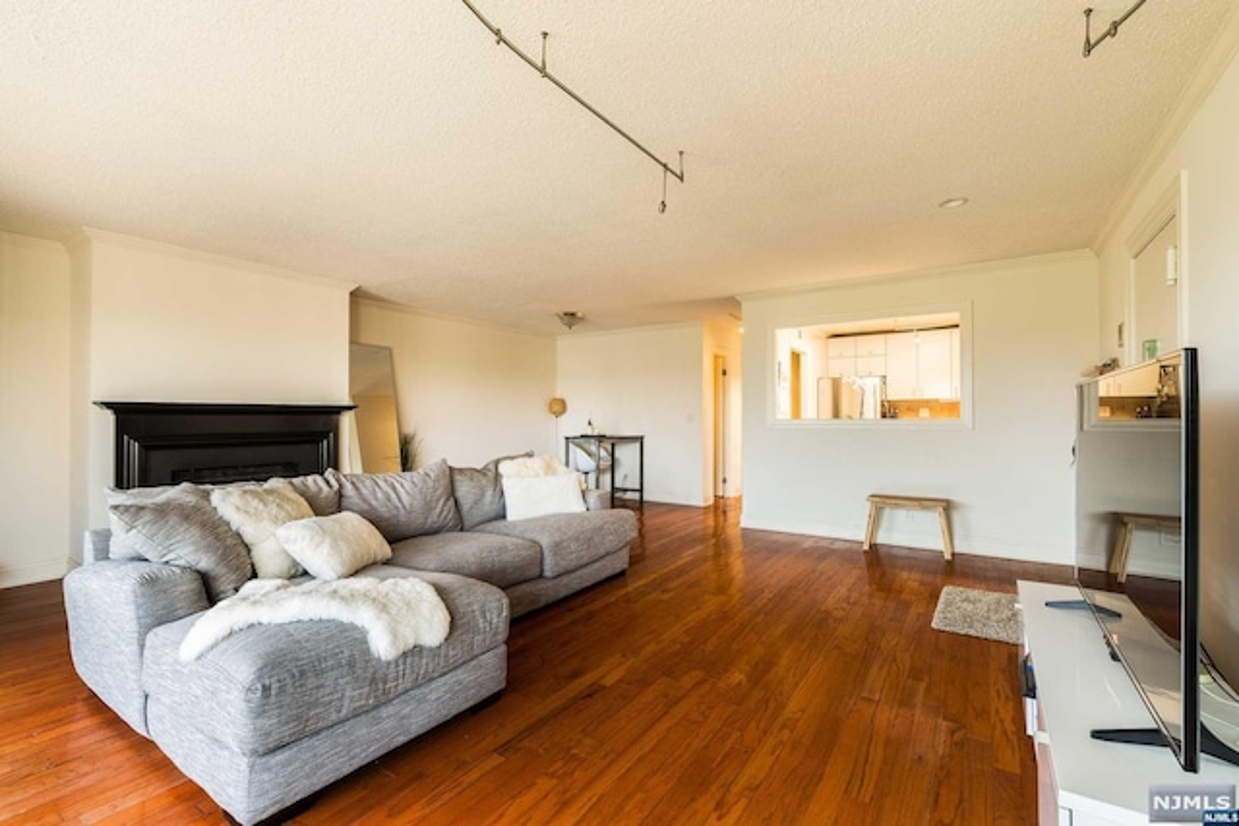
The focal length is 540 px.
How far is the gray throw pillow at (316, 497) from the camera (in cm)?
294.3
